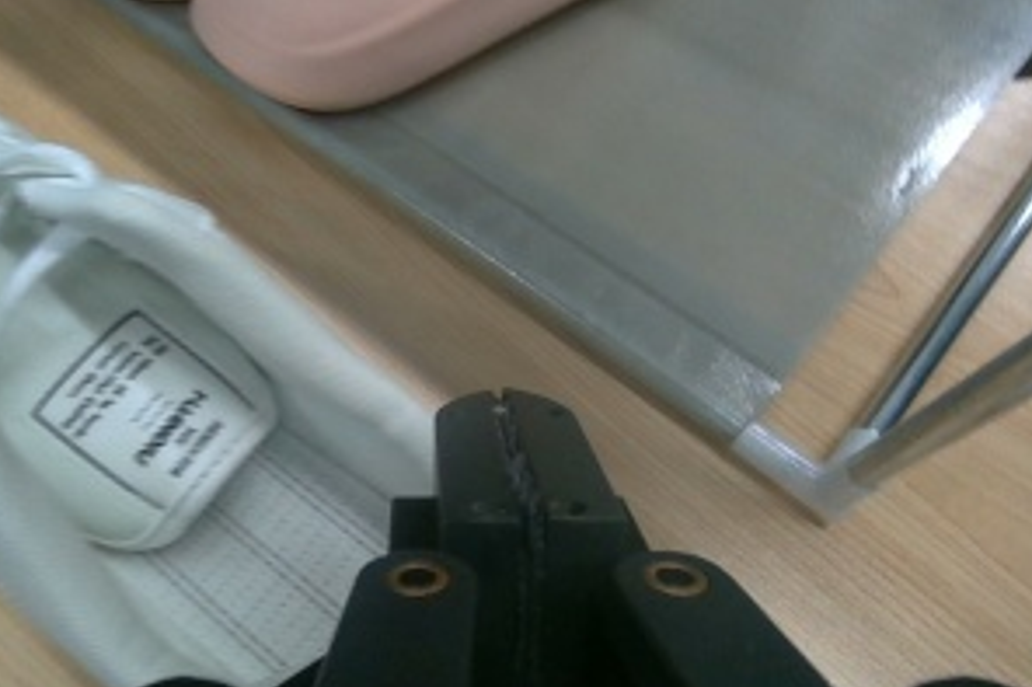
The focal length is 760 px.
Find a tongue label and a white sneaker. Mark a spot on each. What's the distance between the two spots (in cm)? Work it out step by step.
Tongue label: pixel (144, 409), depth ≈ 18.4 cm
White sneaker: pixel (57, 360), depth ≈ 18.4 cm
Difference across the image ≈ 2.4 cm
Depth difference = 18.4 - 18.4 = 0.0 cm
Distance = sqrt(difference across the image^2 + depth difference^2) = sqrt(2.4^2 + 0.0^2) = 2.4 cm
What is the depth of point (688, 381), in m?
0.228
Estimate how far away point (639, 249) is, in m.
0.253
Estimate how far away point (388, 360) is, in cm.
24.2
